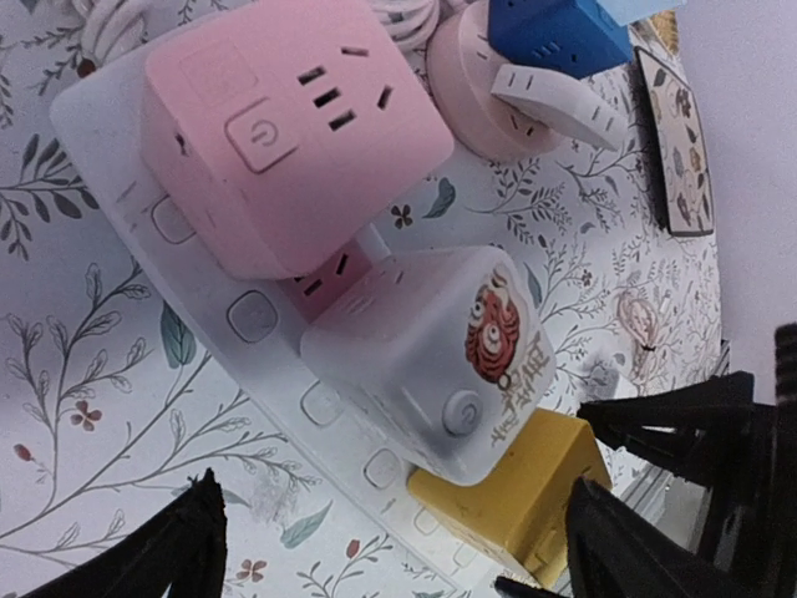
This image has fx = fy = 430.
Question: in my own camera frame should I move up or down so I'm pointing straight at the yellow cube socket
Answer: Down

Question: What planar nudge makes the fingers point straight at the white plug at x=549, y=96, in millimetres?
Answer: 66 millimeters right; 94 millimeters up

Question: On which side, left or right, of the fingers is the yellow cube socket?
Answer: Right

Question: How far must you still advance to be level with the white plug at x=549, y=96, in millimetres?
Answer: About 122 millimeters

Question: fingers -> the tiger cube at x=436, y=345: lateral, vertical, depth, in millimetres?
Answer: 10 millimeters right; 30 millimeters up; 27 millimeters forward

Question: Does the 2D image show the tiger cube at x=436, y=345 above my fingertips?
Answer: Yes

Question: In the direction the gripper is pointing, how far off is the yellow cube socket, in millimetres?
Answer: About 24 millimeters

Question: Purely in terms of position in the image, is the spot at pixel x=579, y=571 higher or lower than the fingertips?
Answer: Lower

